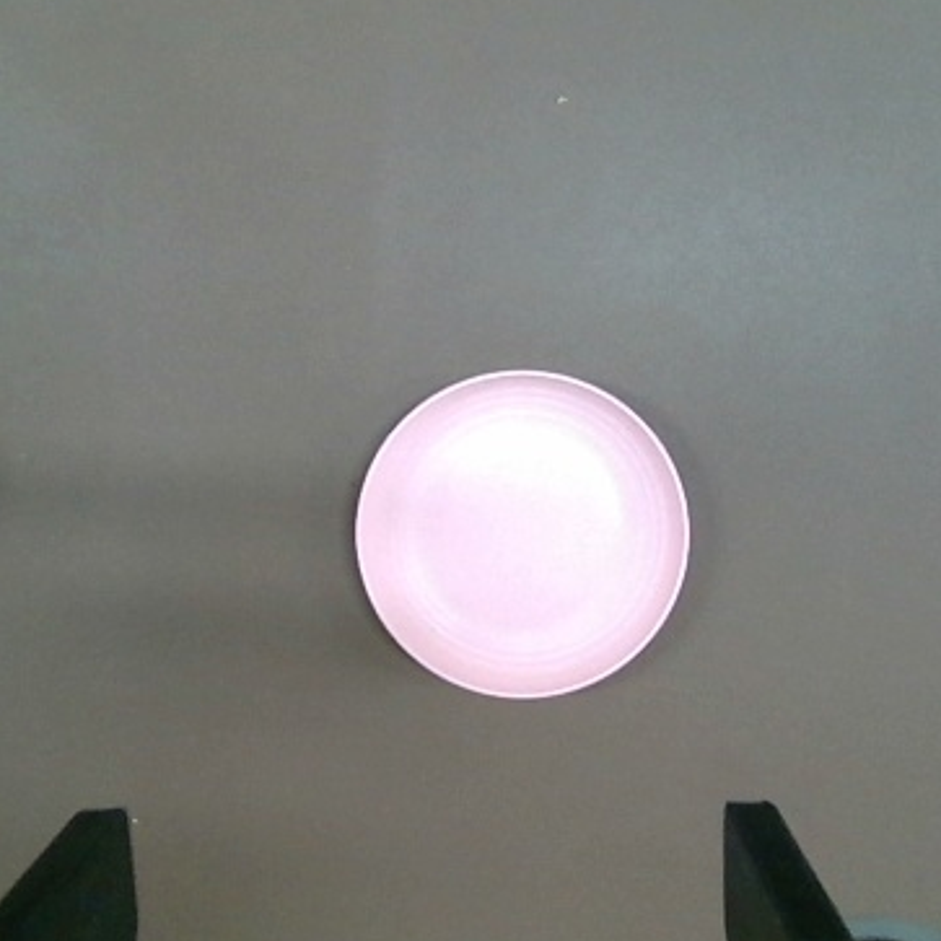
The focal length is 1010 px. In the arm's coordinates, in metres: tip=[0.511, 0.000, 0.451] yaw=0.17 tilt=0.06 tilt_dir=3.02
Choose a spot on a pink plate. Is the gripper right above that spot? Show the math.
Pink plate: pixel (519, 532)
Going straight down, the gripper lands at: (515, 487)
Error right in the picture: about 0.003 m
Error up in the picture: about -0.027 m
Picture right, in the arm's axes = (cos(yaw), sin(yaw)) = (cos(0.17), sin(0.17)) = (0.986, 0.169)
Picture up, in the arm's axes = (-sin(yaw), cos(yaw)) = (-0.169, 0.986)
Move = error right * picture right + error up * picture up = 0.003 * (0.986, 0.169) + (-0.027) * (-0.169, 0.986) = (0.008, -0.026) m
Goal = tip + move = (0.511, 0.000) + (0.008, -0.026) = (0.519, -0.026) m
Distance to move = sqrt(0.008^2 + (-0.026)^2) = 0.027 m
Lined up (within 0.02 m)? 0.027 >= 0.02, so no
